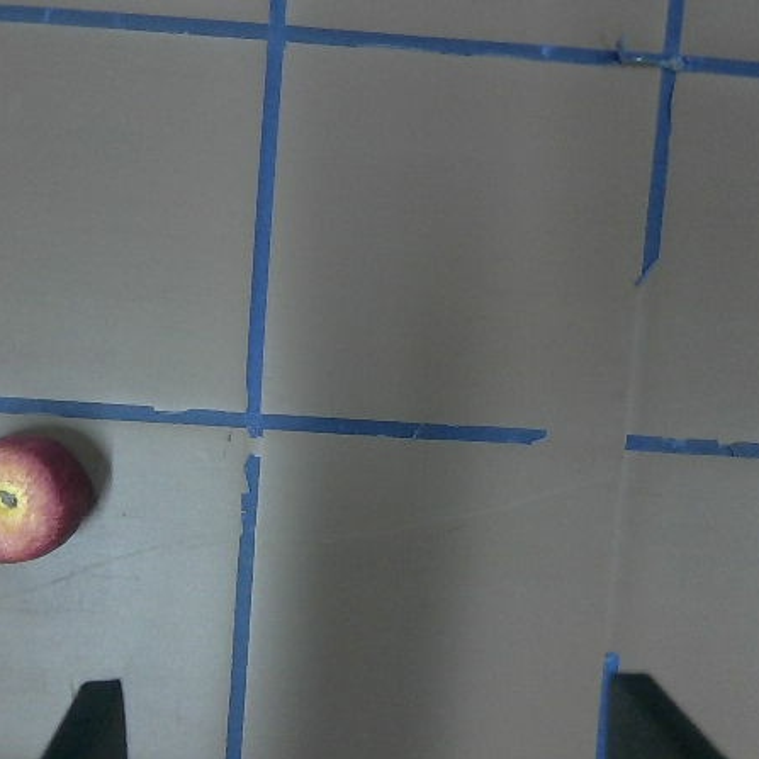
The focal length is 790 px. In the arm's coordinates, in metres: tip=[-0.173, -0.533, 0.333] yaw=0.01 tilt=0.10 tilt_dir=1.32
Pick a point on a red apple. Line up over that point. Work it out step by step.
Red apple: pixel (17, 496)
Going straight down, the gripper lands at: (310, 492)
Error right in the image: about -0.166 m
Error up in the image: about 0.008 m
Image right, in the arm's axes = (cos(yaw), sin(yaw)) = (cos(0.01), sin(0.01)) = (1.000, 0.010)
Image up, in the arm's axes = (-sin(yaw), cos(yaw)) = (-0.010, 1.000)
Move = error right * image right + error up * image up = -0.166 * (1.000, 0.010) + 0.008 * (-0.010, 1.000) = (-0.166, 0.006) m
Target = tip + move = (-0.173, -0.533) + (-0.166, 0.006) = (-0.339, -0.527) m
Length of the move = sqrt((-0.166)^2 + 0.006^2) = 0.166 m
Lined up before the move (within 0.02 m)? 0.166 >= 0.02, so no
